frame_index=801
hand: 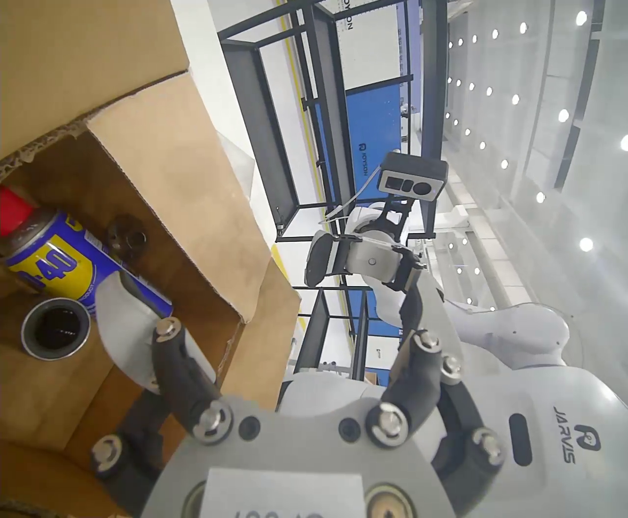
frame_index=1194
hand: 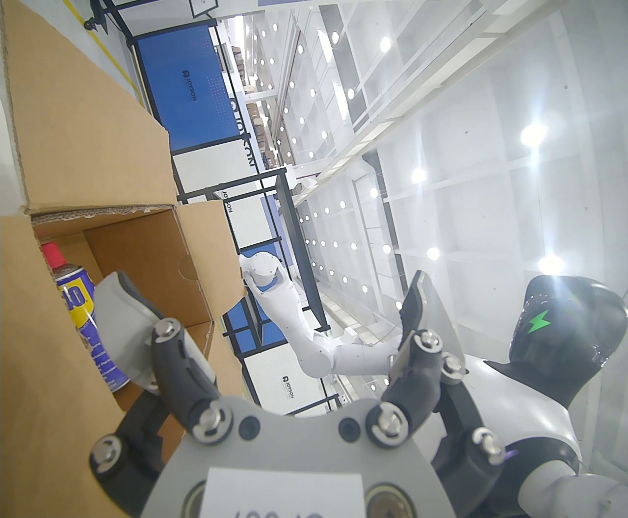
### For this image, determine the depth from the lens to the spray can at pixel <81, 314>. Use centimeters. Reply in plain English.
Along the camera's viewing axis, the spray can at pixel <81, 314> is 25.5 centimeters out.

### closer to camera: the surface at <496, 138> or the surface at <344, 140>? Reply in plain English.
Measured from the camera, the closer of the surface at <496, 138> and the surface at <344, 140> is the surface at <496, 138>.

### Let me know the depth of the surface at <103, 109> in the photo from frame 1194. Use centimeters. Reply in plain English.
The camera is separated from the surface at <103, 109> in the photo from frame 1194 by 18.9 centimeters.

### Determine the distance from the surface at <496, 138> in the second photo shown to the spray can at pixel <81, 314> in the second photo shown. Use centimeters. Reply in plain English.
The direct distance between the surface at <496, 138> in the second photo shown and the spray can at pixel <81, 314> in the second photo shown works out to 537.0 centimeters.

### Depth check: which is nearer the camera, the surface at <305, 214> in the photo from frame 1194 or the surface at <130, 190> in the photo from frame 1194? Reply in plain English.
Depth-wise, of the surface at <305, 214> in the photo from frame 1194 and the surface at <130, 190> in the photo from frame 1194, the nearer is the surface at <130, 190> in the photo from frame 1194.

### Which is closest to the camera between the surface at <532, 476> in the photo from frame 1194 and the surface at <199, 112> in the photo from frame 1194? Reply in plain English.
Of the surface at <199, 112> in the photo from frame 1194 and the surface at <532, 476> in the photo from frame 1194, the one nearer the lens is the surface at <532, 476> in the photo from frame 1194.

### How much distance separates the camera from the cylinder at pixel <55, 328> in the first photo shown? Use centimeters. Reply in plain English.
The depth of the cylinder at pixel <55, 328> in the first photo shown is 17.6 centimeters.

